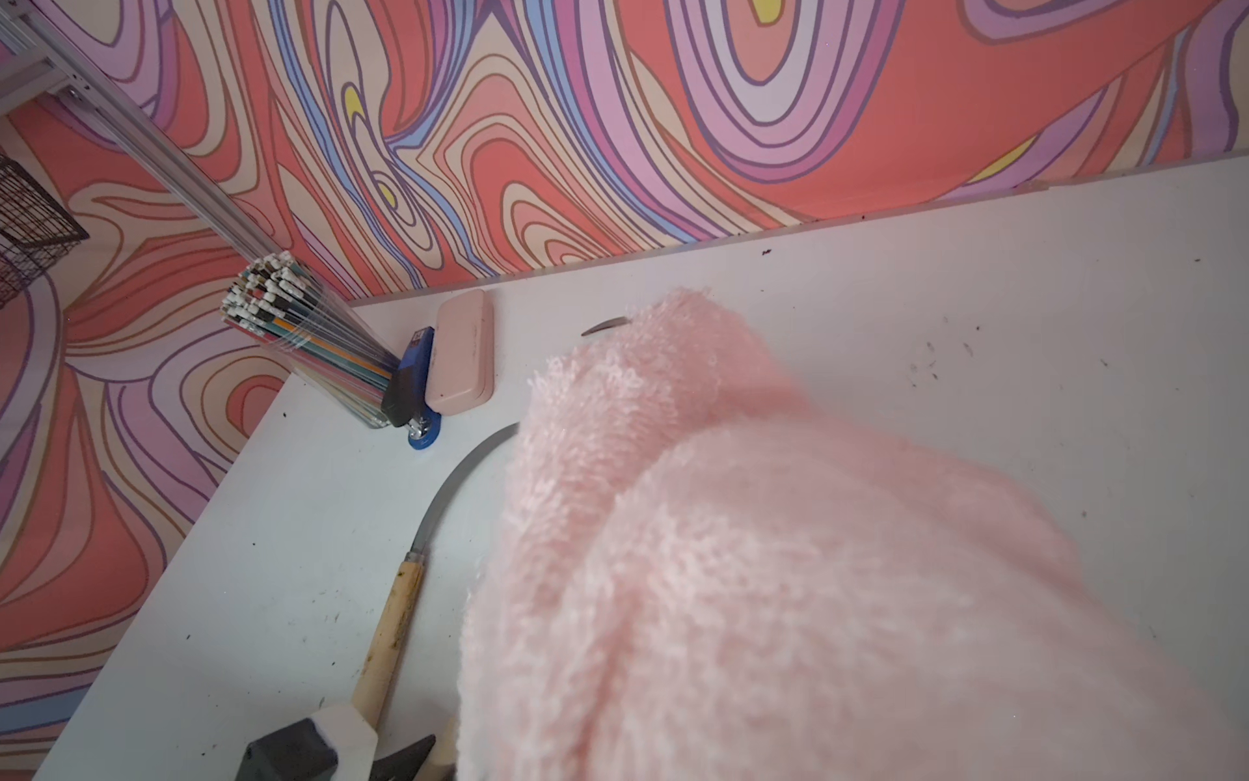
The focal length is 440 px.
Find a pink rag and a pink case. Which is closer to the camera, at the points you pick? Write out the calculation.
Pink rag: at (769, 595), depth ≈ 4.7 cm
Pink case: at (457, 388), depth ≈ 47.3 cm
Comparison: 4.7 < 47.3
Closer: pink rag
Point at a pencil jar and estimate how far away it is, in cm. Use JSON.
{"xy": [280, 302], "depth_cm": 39.8}
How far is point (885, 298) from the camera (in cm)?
38.7
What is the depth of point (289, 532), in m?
0.485
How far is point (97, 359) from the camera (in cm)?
52.9
